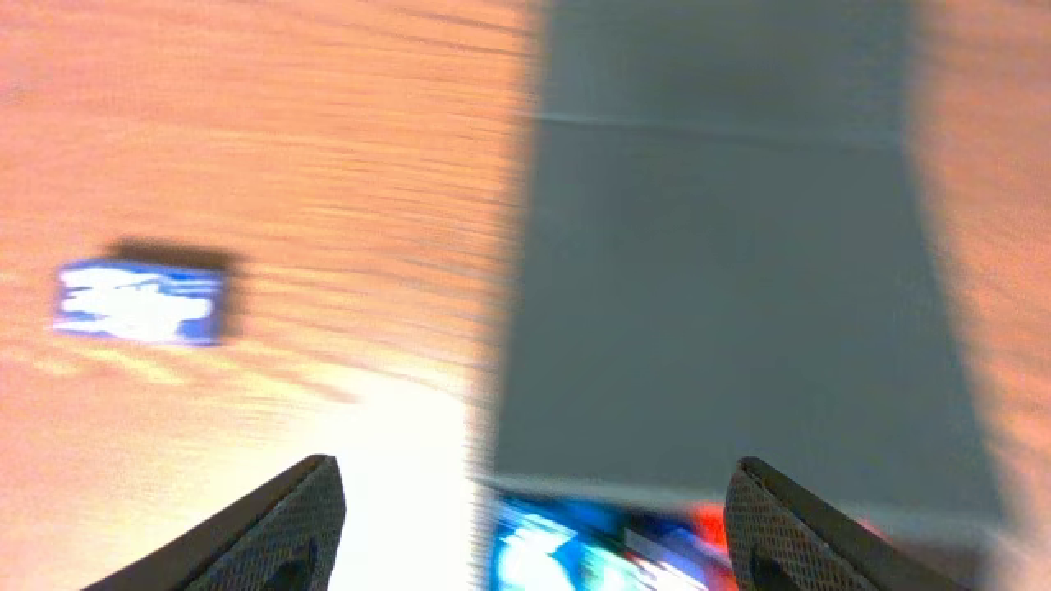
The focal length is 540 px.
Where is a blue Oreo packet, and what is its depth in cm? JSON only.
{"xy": [128, 301], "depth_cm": 26.9}
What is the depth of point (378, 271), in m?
0.285
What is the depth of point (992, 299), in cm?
26.8
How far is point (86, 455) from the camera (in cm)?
29.5
